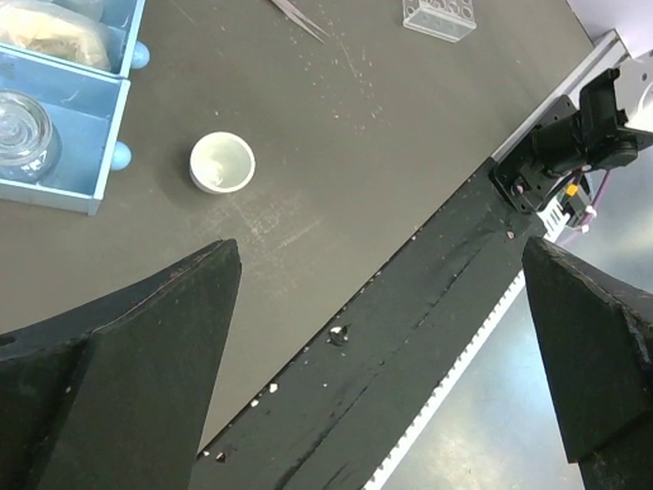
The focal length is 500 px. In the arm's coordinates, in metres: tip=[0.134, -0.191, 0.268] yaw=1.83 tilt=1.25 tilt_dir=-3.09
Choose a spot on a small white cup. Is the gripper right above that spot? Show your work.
Small white cup: pixel (222, 160)
Spot straight below the gripper: (197, 307)
Error right in the picture ≈ 0.002 m
Error up in the picture ≈ 0.109 m
Picture right, in the arm's axes = (cos(yaw), sin(yaw)) = (cos(1.83), sin(1.83)) = (-0.256, 0.967)
Picture up, in the arm's axes = (-sin(yaw), cos(yaw)) = (-0.967, -0.256)
Move = error right × picture right + error up × picture up = 0.002 × (-0.256, 0.967) + 0.109 × (-0.967, -0.256) = (-0.106, -0.026) m
Goal = tip + move = (0.134, -0.191) + (-0.106, -0.026) = (0.028, -0.217) m
Distance to move = √((-0.106)² + (-0.026)²) = 0.109 m
Lined up (within 0.02 m)? 0.109 ≥ 0.02, so no
